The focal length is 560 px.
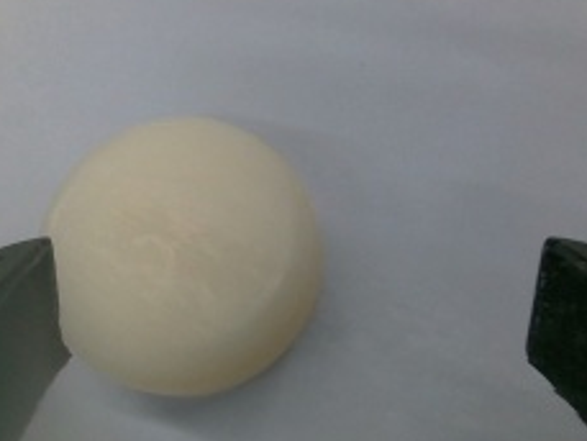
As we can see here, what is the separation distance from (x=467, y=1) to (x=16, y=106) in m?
0.155

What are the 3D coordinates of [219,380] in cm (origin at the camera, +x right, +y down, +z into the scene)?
(-1.7, 3.6, 12.2)

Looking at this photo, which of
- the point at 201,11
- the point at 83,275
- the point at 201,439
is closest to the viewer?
the point at 83,275

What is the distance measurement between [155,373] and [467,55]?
0.135 meters

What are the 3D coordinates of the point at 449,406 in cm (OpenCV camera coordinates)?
(3.9, 4.7, 14.4)

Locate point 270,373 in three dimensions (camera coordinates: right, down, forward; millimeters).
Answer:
(-6, 41, 148)

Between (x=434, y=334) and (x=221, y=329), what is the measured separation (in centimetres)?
6.2

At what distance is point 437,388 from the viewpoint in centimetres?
14.5

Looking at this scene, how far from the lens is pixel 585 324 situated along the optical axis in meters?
0.086

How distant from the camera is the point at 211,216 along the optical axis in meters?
0.125

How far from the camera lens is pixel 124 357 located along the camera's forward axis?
0.386 feet

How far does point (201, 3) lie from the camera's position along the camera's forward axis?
0.194 m

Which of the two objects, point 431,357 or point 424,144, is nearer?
point 431,357

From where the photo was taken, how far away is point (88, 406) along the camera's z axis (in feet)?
0.480

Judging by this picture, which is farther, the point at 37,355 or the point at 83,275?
the point at 83,275

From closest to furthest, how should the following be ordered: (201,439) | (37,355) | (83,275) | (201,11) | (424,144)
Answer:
(37,355) → (83,275) → (201,439) → (424,144) → (201,11)

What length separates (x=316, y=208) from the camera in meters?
0.164

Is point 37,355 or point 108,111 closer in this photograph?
point 37,355

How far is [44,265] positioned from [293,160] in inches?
3.76

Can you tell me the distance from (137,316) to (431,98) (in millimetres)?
112

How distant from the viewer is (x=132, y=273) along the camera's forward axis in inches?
4.74

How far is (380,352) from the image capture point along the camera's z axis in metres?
0.149

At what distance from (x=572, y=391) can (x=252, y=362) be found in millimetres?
62
